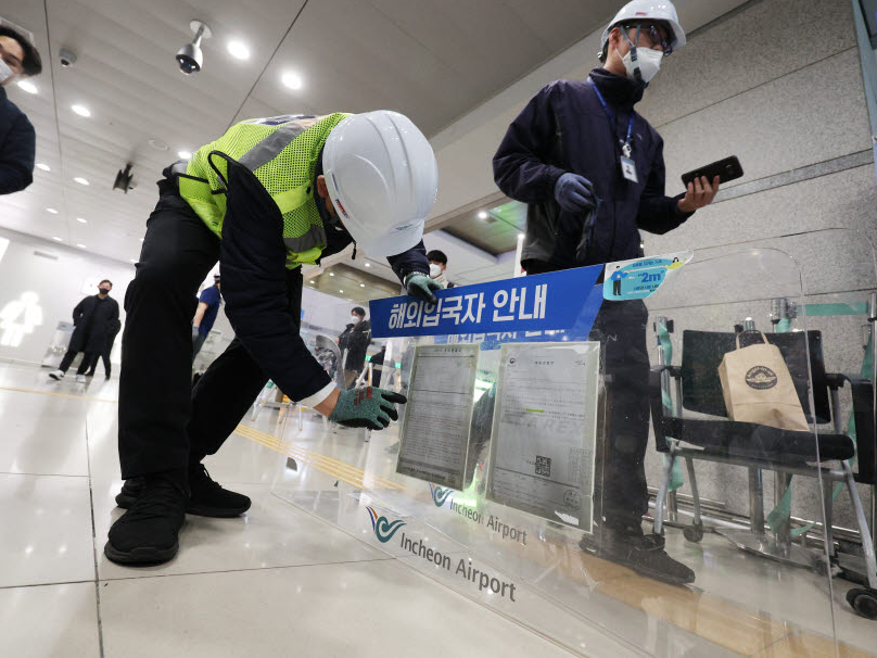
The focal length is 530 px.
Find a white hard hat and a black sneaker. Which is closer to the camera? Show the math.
White hard hat: at (381, 179), depth ≈ 104.4 cm
Black sneaker: at (198, 495), depth ≈ 116.4 cm
Depths: 104.4 < 116.4
Closer: white hard hat
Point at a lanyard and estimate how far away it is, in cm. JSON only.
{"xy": [614, 122], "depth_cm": 139.2}
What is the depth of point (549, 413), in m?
0.936
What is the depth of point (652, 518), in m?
0.847
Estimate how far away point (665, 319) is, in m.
0.883
